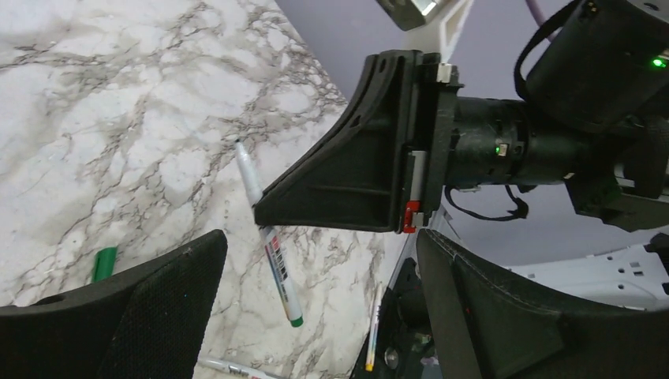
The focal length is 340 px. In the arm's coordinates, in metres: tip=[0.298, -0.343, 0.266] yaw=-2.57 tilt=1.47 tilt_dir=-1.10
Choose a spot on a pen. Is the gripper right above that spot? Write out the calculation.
Pen: at (276, 264)
Where the gripper would land: (137, 322)
Error right in the picture: about 0.024 m
Error up in the picture: about 0.011 m
Picture right, in the arm's axes = (cos(yaw), sin(yaw)) = (cos(-2.57), sin(-2.57)) = (-0.841, -0.541)
Picture up, in the arm's axes = (-sin(yaw), cos(yaw)) = (0.541, -0.841)
Move = error right * picture right + error up * picture up = 0.024 * (-0.841, -0.541) + 0.011 * (0.541, -0.841) = (-0.014, -0.022) m
New position = tip + move = (0.298, -0.343) + (-0.014, -0.022) = (0.284, -0.365) m
Distance to move = sqrt((-0.014)^2 + (-0.022)^2) = 0.026 m
Lined up (within 0.02 m)? 0.026 >= 0.02, so no
